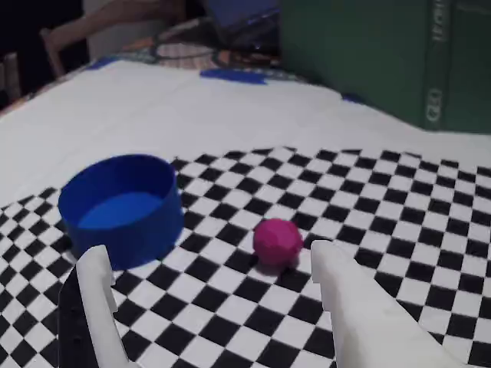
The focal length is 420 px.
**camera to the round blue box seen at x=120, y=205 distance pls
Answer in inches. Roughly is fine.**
~14 in.

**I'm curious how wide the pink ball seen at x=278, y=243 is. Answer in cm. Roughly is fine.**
~3 cm.

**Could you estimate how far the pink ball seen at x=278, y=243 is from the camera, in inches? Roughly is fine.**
~11 in.

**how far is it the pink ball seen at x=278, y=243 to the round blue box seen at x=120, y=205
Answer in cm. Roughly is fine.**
~16 cm.

